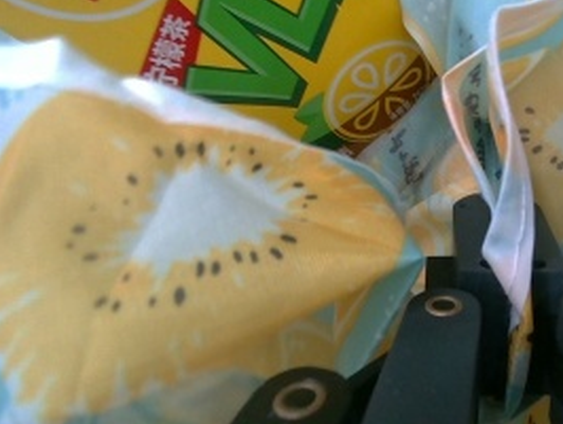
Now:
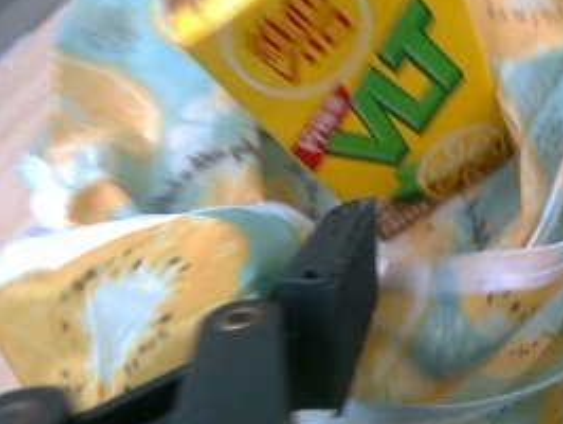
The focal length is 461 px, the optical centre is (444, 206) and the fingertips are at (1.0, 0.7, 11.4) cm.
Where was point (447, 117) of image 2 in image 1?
[345, 33]
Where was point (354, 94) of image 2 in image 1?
[200, 11]
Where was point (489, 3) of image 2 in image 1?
out of view
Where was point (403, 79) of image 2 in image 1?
out of view
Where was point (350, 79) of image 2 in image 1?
out of view
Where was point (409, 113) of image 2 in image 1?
[290, 32]
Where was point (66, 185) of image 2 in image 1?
out of view
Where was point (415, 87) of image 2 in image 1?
out of view
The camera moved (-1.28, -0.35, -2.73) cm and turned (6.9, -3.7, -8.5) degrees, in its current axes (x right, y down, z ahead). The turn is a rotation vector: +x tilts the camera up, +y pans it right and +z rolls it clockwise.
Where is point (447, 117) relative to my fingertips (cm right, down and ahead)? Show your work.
Match in image 1: (345, 33)
Lens distortion: small
With the camera's turn undone = (345, 33) rotated by (-6.9, 3.7, 8.5) degrees = (400, 85)
Disparity in x = 400 - 447 = -47 px
Pixels from centre = 400 - 444 = -44 px
Depth = (focal length × move right - pixels from centre × move ahead) / disparity = (461 × (-1.28) - (-44) × (-2.73)) / (-47) = (-590.08 - 120.12) / (-47) = -710.2 / (-47) = 15.1 cm
Right of the camera = (x - centre x) × depth / focal length = (447 - 444) × 15.1 / 461 = 0.1 cm
Down from the camera = (y - centre y) × depth / focal length = (117 - 206) × 15.1 / 461 = -2.9 cm
From the fingertips = (right, down, depth) - fingertips = (0.1, -2.9, 15.1) - (1.0, 0.7, 11.4) = (-0.9, -3.6, 3.7) cm
Is that point where the fingertips would close? no
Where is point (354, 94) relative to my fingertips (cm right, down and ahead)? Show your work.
Match in image 1: (200, 11)
Lens distortion: small
With the camera's turn undone = (200, 11) rotated by (-6.9, 3.7, 8.5) degrees = (272, 49)
Disparity in x = 272 - 354 = -82 px
Pixels from centre = 272 - 444 = -172 px
Depth = (focal length × move right - pixels from centre × move ahead) / disparity = (461 × (-1.28) - (-172) × (-2.73)) / (-82) = (-590.08 - 469.56) / (-82) = -1059.64 / (-82) = 12.9 cm
Right of the camera = (x - centre x) × depth / focal length = (354 - 444) × 12.9 / 461 = -2.5 cm
Down from the camera = (y - centre y) × depth / focal length = (94 - 206) × 12.9 / 461 = -3.1 cm
From the fingertips = (right, down, depth) - fingertips = (-2.5, -3.1, 12.9) - (1.0, 0.7, 11.4) = (-3.5, -3.8, 1.5) cm
Is that point where the fingertips would close? no
